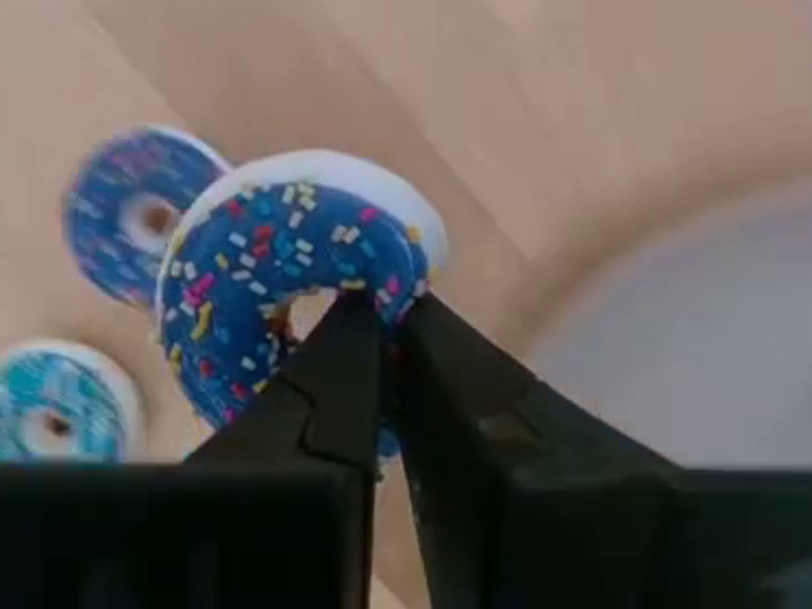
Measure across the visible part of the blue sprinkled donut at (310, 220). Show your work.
Actual size: about 4.3 cm
Edge pixels: (162, 338), (412, 188)
Size in the image = sqrt((412 - 162)^2 + (338 - 188)^2) = 292 px
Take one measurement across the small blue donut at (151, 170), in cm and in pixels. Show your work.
Actual size: about 4.7 cm
Edge pixels: (92, 279), (177, 130)
Size in the image = sqrt((177 - 92)^2 + (279 - 130)^2) = 172 px
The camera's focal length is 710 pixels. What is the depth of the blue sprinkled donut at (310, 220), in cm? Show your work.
Depth = focal length * actual size / size in the image = 710 * 4.3 / 292 = 10.5 cm
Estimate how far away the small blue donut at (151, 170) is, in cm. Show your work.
Depth = focal length * actual size / size in the image = 710 * 4.7 / 172 = 19.4 cm
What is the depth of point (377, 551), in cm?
21.2
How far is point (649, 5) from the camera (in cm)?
17.7
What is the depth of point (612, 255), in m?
0.188
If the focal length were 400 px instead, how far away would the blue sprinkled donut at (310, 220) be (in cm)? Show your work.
Depth = focal length * actual size / size in the image = 400 * 4.3 / 292 = 5.9 cm
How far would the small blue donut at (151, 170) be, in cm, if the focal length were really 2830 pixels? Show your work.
Depth = focal length * actual size / size in the image = 2830 * 4.7 / 172 = 77.3 cm
